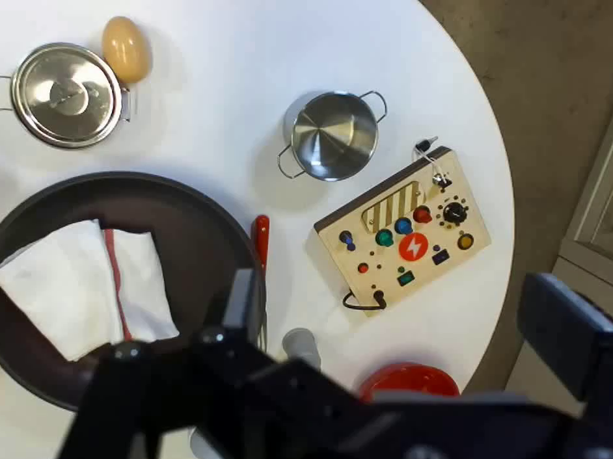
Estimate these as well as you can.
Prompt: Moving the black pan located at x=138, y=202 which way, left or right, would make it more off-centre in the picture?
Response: left

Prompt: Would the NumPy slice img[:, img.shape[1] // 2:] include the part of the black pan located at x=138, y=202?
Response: no

